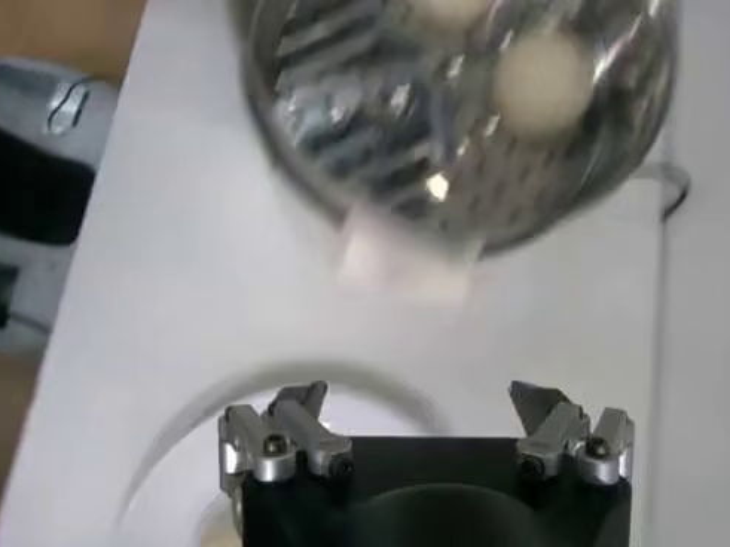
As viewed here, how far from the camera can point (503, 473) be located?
5.75 inches

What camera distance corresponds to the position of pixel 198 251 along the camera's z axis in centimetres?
47.7

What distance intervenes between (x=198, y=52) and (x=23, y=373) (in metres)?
0.94

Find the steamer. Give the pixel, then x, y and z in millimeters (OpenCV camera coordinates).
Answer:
(363, 136), at (0, -99, 356)

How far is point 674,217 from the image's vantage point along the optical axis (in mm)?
547

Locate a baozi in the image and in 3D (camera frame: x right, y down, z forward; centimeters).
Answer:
(540,82), at (12.5, -13.6, 34.3)

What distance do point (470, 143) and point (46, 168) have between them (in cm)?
83.5

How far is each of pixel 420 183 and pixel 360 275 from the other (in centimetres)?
10.0

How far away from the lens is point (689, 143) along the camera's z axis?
56.7 cm

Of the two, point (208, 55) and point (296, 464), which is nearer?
point (296, 464)

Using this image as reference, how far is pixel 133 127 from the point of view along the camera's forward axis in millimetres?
491

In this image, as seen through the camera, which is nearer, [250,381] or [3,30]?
[250,381]

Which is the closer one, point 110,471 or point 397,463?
point 397,463

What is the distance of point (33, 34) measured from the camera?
121.1cm

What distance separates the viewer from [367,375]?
477 millimetres

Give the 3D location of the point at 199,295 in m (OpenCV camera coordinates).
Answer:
(-0.153, 0.020, 0.470)

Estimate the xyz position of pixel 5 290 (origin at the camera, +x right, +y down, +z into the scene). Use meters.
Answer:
(-0.662, 0.032, 0.947)

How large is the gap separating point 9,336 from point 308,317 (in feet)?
2.54

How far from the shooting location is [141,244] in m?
0.47
